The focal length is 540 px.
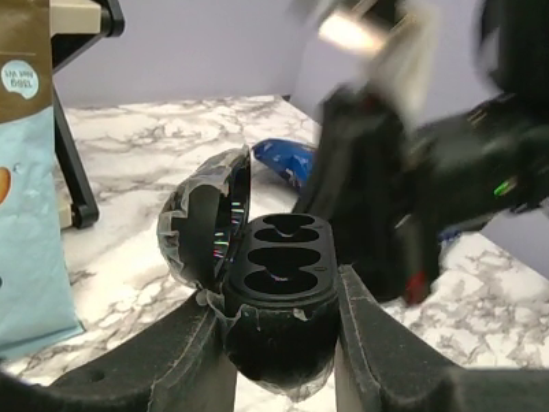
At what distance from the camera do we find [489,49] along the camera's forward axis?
0.262 metres

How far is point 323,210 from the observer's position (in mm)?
256

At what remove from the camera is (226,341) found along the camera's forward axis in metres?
0.109

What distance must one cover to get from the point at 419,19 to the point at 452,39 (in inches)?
26.99

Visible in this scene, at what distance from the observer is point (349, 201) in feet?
0.811

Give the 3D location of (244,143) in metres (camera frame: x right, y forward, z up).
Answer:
(-0.046, 0.848, 0.099)

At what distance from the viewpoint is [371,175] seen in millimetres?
237

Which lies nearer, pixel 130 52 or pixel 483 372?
pixel 483 372

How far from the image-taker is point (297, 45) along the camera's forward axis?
1.041 meters

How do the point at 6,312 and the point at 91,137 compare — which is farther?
the point at 91,137

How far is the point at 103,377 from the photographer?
75 millimetres

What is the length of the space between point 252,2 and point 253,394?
0.676 metres

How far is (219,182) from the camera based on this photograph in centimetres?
10.5

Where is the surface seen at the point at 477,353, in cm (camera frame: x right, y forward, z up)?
(22.3, 57.3, -16.2)

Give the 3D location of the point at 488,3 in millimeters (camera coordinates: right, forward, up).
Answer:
(103, 251, 98)

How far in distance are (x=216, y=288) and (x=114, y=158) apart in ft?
2.077

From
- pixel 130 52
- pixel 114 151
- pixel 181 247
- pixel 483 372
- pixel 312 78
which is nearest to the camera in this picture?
pixel 483 372

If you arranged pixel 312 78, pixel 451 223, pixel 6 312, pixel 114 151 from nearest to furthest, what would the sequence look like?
1. pixel 451 223
2. pixel 6 312
3. pixel 114 151
4. pixel 312 78

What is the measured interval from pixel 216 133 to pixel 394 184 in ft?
2.080

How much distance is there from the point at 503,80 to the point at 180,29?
0.673 metres

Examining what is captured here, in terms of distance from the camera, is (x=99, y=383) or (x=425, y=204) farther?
(x=425, y=204)

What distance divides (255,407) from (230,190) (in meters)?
0.368

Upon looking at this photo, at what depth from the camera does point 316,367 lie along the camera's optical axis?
10.7cm
